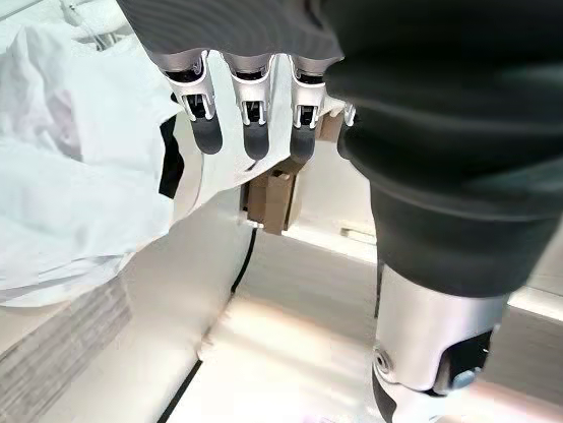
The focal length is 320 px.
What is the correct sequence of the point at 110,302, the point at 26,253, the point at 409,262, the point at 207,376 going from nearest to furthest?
the point at 409,262
the point at 26,253
the point at 110,302
the point at 207,376

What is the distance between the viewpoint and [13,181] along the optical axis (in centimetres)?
24.2

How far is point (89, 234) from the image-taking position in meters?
0.312

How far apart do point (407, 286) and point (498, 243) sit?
2.3cm

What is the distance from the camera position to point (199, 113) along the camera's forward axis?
145 mm

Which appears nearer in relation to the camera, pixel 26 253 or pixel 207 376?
pixel 26 253

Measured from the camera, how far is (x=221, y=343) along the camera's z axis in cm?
237.6

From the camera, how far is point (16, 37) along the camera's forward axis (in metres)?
0.232

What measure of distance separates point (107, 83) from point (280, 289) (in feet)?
8.596

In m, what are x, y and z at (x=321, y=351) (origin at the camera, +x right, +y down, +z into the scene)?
(0.311, 1.082, 2.437)

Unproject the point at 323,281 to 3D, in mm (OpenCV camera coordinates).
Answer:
(356, 587, 2663)

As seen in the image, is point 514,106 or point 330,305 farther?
point 330,305

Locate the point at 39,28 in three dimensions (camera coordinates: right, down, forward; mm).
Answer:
(-183, -138, 240)

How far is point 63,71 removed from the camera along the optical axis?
26.2 centimetres

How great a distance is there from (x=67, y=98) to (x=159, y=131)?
0.118 m

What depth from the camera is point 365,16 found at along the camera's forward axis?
51mm

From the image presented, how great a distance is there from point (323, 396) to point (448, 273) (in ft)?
8.241

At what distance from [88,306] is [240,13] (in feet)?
4.366

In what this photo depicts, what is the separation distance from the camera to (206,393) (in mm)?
2221

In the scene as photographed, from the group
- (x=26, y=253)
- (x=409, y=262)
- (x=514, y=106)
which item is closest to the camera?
(x=514, y=106)

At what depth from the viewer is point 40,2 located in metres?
0.236

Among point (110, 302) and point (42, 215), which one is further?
point (110, 302)

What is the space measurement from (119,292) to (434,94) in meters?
1.458
